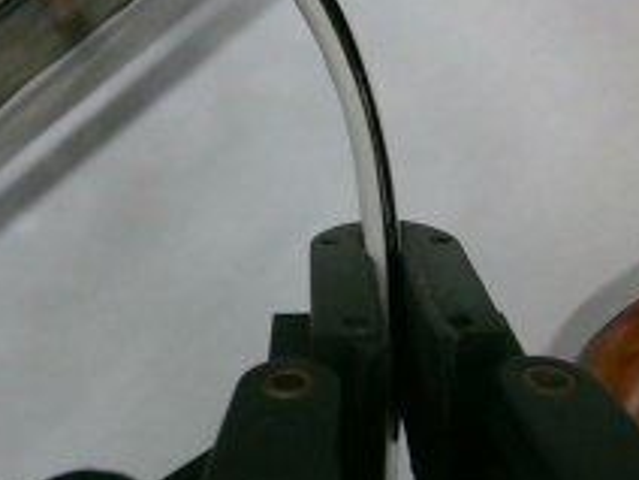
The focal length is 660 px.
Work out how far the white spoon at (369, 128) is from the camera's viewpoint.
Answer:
approx. 88 mm
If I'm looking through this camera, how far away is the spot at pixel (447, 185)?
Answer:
approx. 164 mm
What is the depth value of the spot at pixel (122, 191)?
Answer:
approx. 157 mm
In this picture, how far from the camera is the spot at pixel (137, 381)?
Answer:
approx. 153 mm
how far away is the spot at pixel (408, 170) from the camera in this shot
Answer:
approx. 163 mm
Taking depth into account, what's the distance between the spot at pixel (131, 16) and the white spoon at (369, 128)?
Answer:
approx. 99 mm
